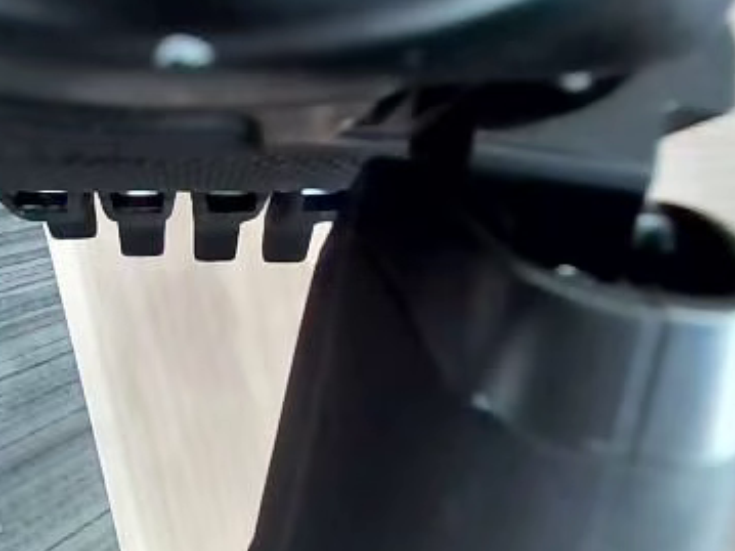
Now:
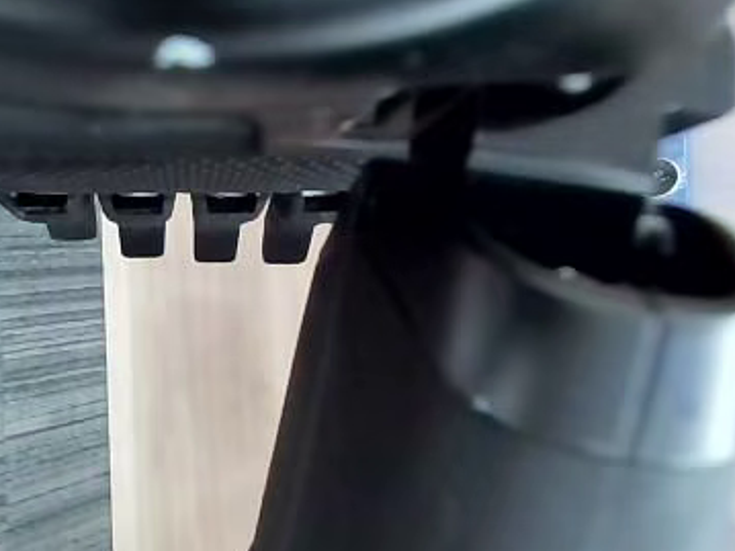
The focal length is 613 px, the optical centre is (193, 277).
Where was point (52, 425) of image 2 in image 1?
[17, 369]
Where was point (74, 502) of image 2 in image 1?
[56, 441]
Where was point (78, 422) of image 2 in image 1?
[44, 363]
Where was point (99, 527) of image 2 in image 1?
[85, 460]
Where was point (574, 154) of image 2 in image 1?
moved
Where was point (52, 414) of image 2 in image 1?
[14, 359]
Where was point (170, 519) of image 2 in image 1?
[154, 438]
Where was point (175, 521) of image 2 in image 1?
[158, 439]
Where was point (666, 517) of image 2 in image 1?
moved
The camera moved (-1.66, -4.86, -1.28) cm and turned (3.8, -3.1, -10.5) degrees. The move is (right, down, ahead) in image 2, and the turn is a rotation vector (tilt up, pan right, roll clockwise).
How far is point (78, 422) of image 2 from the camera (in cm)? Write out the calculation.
Match in image 1: (44, 363)
Lens distortion: small
With the camera's turn undone = (44, 363) rotated by (-3.8, 3.1, 10.5) degrees = (60, 378)
Disparity in y = 378 - 422 = -44 px
Pixels from centre = 378 - 277 = 101 px
Depth = (focal length · move down - pixels from centre · move ahead) / disparity = (613 · (-4.86) - 101 · (-1.28)) / (-44) = (-2979.18 - (-129.28)) / (-44) = -2849.9 / (-44) = 64.8 cm
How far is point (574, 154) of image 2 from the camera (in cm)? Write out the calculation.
Match in image 1: it moved, so can't triangulate
Estimated depth ≈ 4.9 cm
